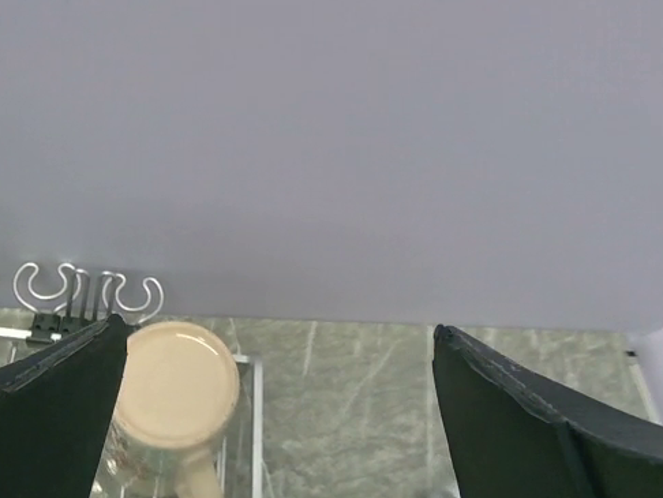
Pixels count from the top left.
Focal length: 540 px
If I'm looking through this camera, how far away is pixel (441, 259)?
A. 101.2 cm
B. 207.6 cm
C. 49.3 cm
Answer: C
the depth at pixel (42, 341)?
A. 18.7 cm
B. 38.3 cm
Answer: B
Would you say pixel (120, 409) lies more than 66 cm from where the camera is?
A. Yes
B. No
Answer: B
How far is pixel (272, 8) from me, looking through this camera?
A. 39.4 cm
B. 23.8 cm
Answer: B
